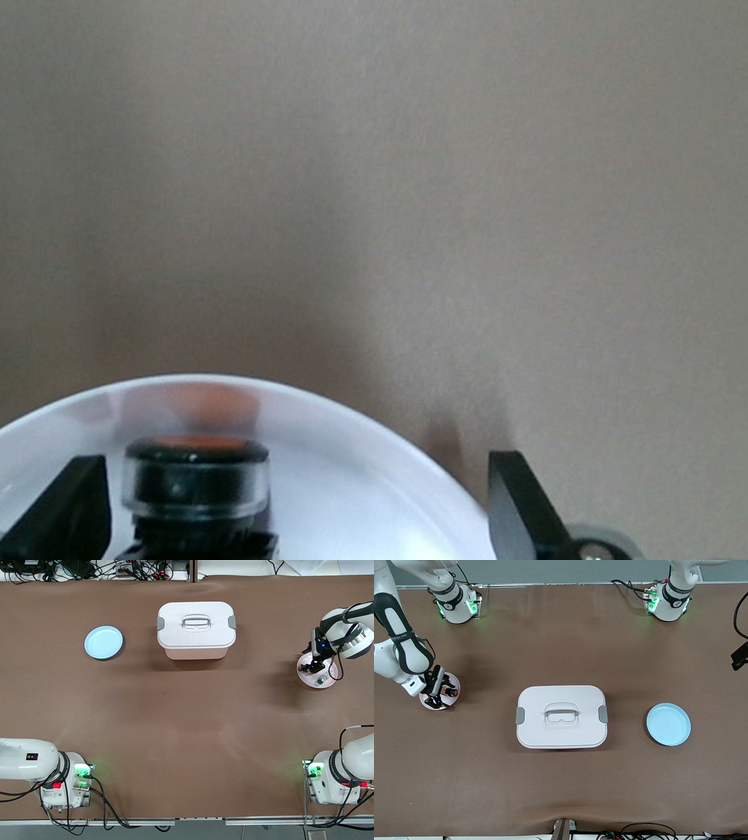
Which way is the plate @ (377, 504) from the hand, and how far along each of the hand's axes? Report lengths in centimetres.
right by 2.1 / down by 0.7 / back by 0.2

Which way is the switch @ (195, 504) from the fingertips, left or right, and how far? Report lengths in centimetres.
left by 2.2

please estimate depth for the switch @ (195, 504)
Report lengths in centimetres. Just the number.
14.4

